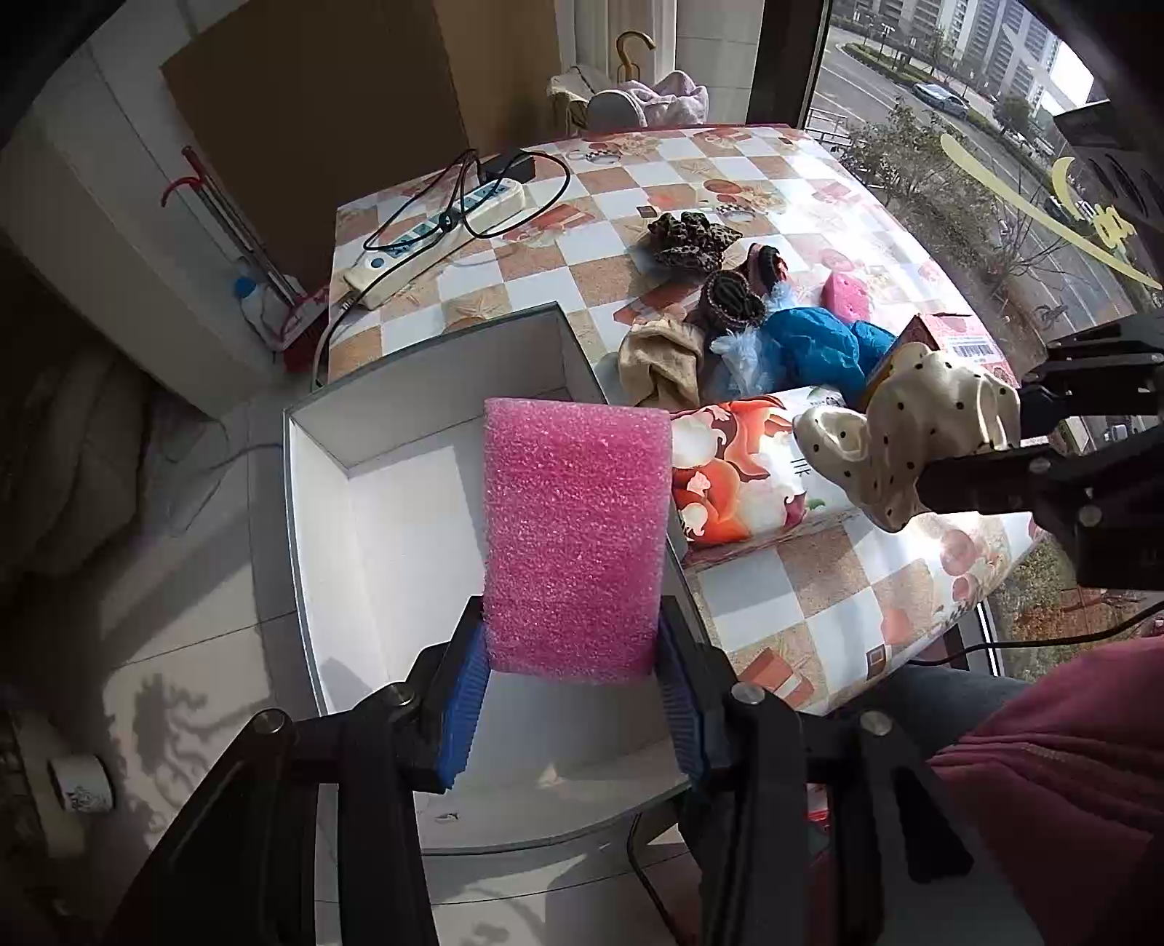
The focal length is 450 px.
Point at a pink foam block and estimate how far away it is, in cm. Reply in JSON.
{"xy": [575, 477], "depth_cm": 9.8}
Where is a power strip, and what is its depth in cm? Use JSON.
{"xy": [487, 212], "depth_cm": 41.3}
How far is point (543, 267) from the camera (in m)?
0.408
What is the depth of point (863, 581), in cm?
28.7
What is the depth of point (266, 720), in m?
0.062
